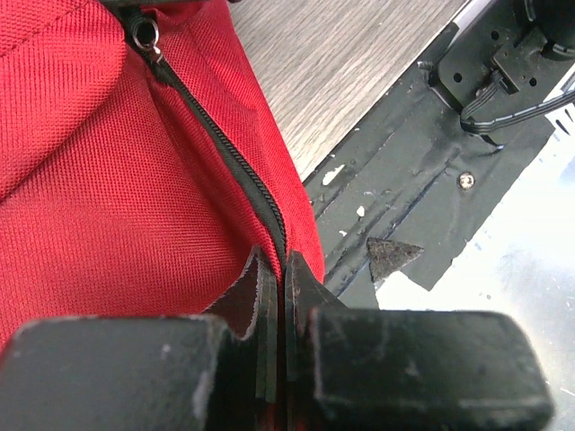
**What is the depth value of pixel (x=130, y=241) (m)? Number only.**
0.151

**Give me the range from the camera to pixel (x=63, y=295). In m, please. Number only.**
0.147

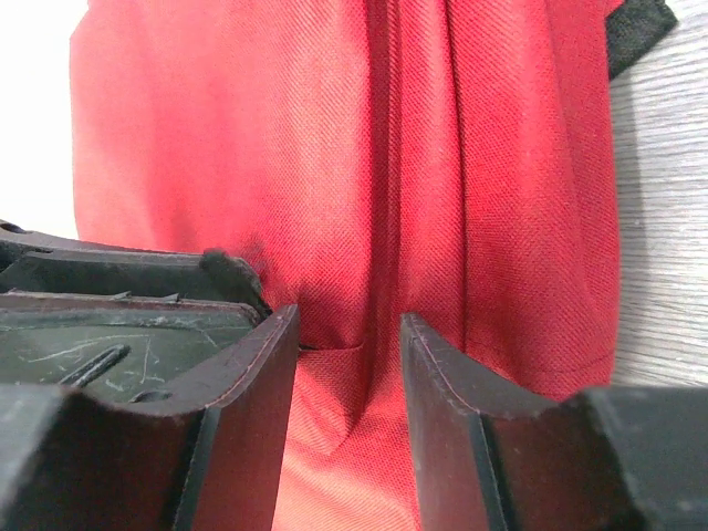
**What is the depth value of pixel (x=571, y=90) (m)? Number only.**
0.121

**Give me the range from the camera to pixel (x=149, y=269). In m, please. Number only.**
0.143

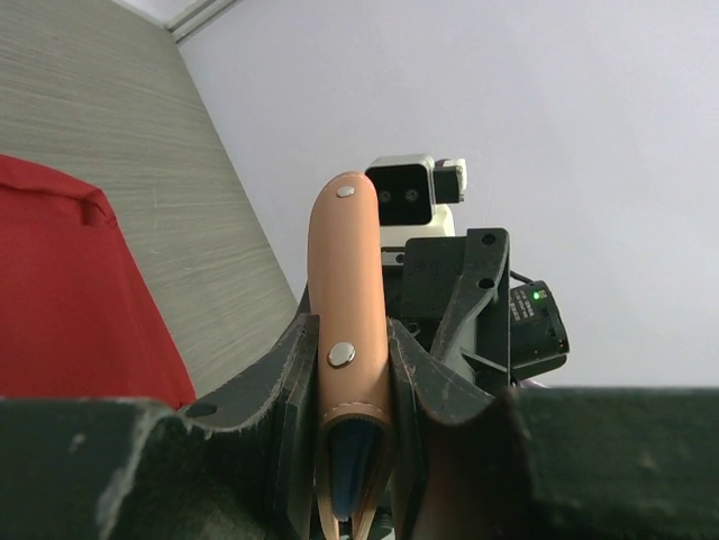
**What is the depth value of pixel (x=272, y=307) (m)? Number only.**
0.686

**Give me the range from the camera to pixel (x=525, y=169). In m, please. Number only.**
0.686

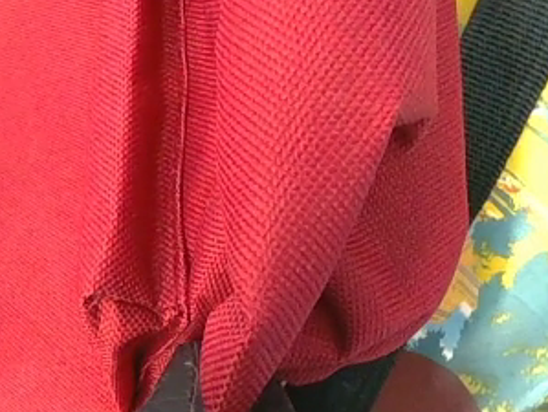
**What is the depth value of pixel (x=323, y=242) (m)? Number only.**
0.105

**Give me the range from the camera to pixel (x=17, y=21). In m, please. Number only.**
0.227

